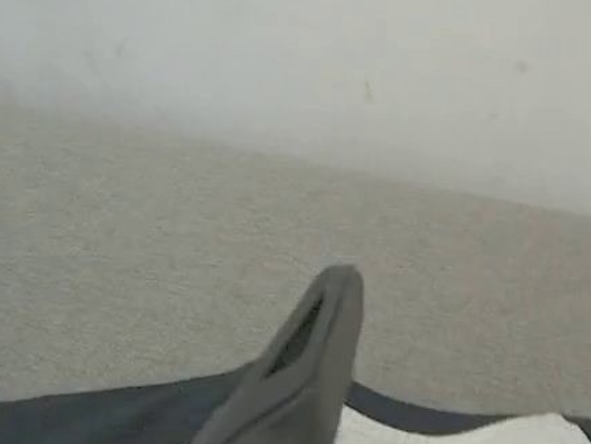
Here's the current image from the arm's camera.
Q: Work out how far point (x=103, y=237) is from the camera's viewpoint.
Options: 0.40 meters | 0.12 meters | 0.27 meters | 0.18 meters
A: 0.40 meters
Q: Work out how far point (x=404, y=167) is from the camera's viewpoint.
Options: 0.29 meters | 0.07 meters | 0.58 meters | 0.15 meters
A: 0.58 meters
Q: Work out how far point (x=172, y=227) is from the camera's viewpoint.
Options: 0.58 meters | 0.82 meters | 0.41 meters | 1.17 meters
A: 0.41 meters
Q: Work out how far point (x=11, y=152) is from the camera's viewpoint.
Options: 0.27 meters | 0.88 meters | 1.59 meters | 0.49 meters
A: 0.49 meters
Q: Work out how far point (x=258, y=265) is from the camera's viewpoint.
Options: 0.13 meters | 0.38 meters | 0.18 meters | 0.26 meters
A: 0.38 meters
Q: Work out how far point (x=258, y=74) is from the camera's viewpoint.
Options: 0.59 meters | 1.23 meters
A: 0.59 meters
